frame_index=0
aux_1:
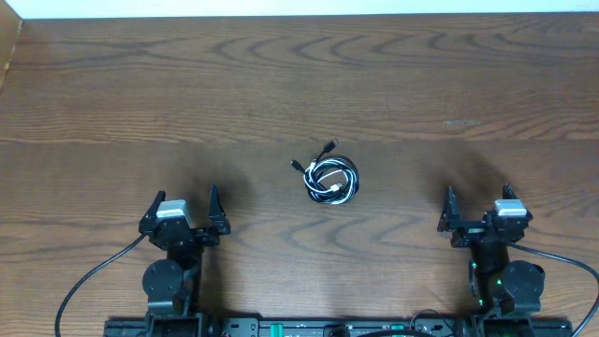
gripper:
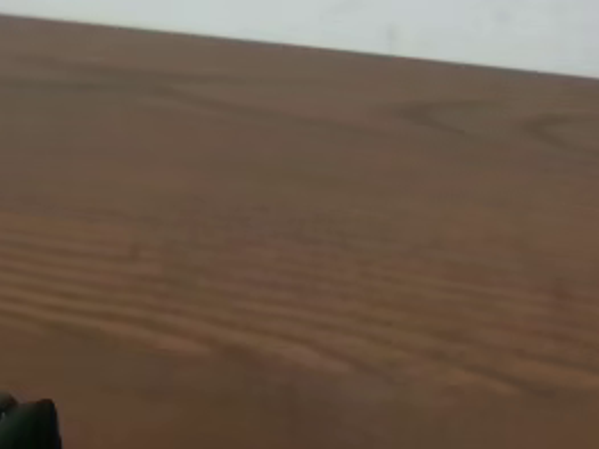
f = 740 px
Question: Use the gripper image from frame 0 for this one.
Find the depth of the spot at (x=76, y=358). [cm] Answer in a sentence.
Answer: I'd estimate 33.8 centimeters.

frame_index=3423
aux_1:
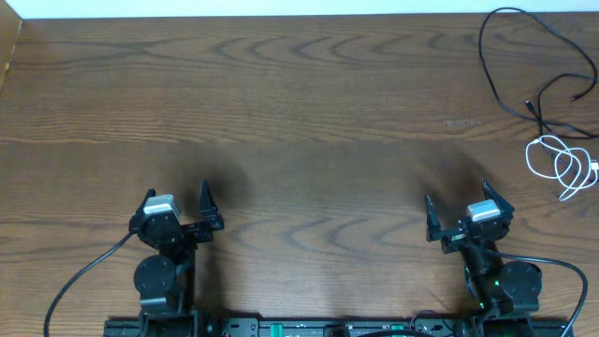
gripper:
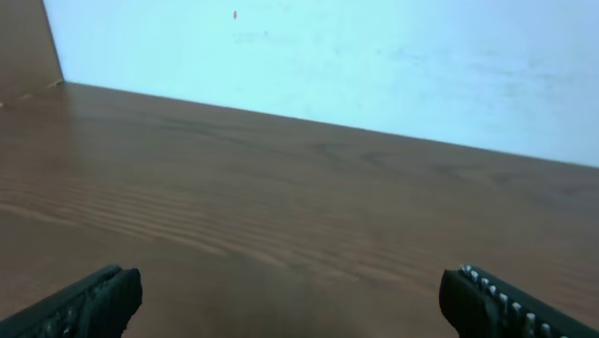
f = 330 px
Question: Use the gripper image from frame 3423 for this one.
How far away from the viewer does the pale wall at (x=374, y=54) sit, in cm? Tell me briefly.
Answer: Maybe 55.5 centimeters.

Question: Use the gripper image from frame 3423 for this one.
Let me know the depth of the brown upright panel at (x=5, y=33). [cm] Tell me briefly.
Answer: Roughly 53.2 centimeters.

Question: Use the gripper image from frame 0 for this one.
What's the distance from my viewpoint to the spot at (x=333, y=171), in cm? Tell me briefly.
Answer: About 46.1 centimeters.

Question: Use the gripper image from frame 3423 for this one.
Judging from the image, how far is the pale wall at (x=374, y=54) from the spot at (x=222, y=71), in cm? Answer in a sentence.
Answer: I get 27.0 centimeters.

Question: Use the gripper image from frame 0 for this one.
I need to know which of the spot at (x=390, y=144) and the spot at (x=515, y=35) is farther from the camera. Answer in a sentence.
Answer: The spot at (x=515, y=35) is the more distant one.

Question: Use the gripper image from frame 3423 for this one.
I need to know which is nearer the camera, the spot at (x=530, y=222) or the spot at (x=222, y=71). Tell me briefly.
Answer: The spot at (x=530, y=222), I think.

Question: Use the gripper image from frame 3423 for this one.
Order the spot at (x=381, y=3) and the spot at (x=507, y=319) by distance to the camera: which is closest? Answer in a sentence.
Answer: Pretty sure it's the spot at (x=507, y=319).

